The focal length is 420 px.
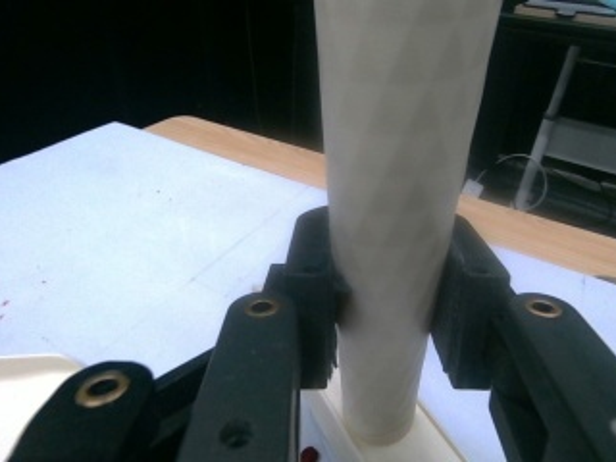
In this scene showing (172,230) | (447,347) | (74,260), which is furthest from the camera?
(172,230)

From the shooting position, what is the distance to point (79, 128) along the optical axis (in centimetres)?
116.6

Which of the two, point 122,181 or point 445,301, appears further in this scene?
point 122,181

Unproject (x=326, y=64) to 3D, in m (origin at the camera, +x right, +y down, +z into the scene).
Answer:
(0.003, -0.025, 0.062)

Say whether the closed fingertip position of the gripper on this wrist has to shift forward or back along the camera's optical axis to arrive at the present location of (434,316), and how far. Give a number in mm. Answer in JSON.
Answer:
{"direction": "back", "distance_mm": 21}

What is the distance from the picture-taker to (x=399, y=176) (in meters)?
0.07

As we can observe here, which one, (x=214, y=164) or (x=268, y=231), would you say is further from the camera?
(x=214, y=164)

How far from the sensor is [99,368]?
6.4 cm

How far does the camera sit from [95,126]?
1.20m

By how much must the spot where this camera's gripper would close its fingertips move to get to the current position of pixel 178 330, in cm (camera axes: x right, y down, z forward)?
(-9.6, 5.3, 14.9)

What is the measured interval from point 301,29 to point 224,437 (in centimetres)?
129.6

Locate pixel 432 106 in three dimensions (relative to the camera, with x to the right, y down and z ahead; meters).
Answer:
(0.018, -0.018, 0.059)

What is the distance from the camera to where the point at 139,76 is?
1.26 m

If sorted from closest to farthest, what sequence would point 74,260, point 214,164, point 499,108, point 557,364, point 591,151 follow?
point 557,364 → point 74,260 → point 214,164 → point 591,151 → point 499,108

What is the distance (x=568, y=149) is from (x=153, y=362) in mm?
1563

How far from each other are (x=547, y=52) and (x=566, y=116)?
8.77 inches

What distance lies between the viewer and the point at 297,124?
1.38 meters

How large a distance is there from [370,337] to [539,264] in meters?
0.27

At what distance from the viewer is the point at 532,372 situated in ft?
0.19

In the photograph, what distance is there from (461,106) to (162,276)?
27.3 cm

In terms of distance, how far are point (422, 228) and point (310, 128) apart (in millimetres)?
1341

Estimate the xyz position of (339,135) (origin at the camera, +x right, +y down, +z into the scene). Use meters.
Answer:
(0.005, -0.015, 0.067)

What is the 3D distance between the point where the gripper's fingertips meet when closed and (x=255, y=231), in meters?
0.24

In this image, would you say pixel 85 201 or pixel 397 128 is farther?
pixel 85 201

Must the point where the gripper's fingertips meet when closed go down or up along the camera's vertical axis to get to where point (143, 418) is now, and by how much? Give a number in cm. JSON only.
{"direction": "down", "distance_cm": 1.9}

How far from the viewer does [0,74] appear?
3.204ft

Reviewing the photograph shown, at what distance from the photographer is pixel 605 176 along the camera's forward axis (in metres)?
1.62
